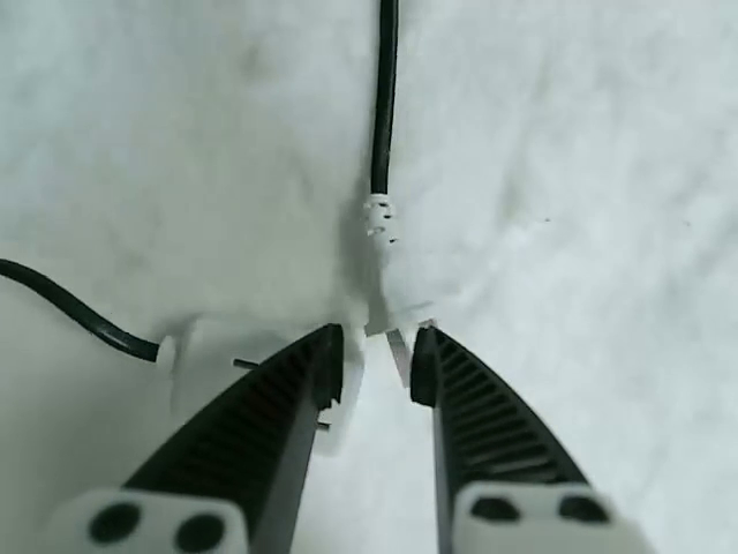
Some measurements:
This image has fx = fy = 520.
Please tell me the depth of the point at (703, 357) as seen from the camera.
15.6 centimetres
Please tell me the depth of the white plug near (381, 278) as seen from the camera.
15.5 centimetres
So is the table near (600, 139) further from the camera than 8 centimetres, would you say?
yes
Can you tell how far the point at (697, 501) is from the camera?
15.9 centimetres
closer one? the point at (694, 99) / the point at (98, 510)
the point at (98, 510)
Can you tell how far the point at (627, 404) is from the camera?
15.8 centimetres
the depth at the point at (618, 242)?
15.4 centimetres
